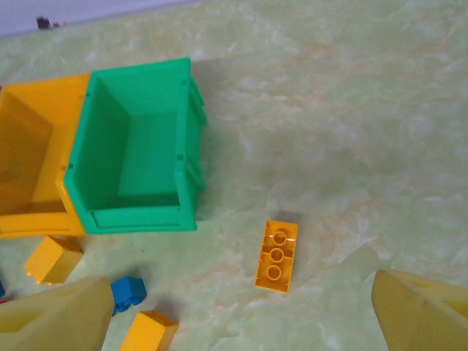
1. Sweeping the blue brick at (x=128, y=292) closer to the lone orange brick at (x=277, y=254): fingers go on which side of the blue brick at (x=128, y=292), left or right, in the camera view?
Left
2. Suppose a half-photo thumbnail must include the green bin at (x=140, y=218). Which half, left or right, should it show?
Left
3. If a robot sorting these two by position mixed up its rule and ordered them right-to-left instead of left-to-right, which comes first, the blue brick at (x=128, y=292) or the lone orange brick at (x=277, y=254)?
The lone orange brick
